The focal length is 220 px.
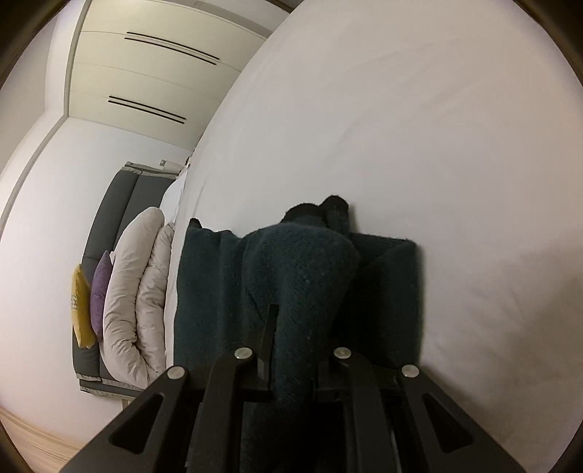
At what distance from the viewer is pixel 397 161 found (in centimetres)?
10.7

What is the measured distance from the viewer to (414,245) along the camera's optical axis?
0.307 feet

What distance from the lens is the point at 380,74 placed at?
0.124m

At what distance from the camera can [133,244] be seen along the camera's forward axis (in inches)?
35.51

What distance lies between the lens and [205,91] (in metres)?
1.758

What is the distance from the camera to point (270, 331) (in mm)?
94

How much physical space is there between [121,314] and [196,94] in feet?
7.174

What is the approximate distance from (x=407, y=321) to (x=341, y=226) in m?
0.065

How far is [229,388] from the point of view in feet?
0.199

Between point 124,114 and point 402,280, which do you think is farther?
point 124,114

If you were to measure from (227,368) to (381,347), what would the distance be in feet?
0.229

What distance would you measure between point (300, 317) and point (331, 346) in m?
0.019

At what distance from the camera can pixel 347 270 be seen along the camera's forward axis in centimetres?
9.3

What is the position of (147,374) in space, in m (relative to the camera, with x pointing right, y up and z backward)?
(-0.610, -0.527, -0.703)

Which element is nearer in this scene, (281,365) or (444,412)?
(444,412)

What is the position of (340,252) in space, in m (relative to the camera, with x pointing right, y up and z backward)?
(0.021, 0.000, -0.093)

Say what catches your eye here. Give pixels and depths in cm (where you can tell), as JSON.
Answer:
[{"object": "rolled beige duvet", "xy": [135, 302], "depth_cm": 82.6}, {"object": "garment", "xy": [302, 277]}]

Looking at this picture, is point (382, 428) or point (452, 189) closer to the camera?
point (382, 428)
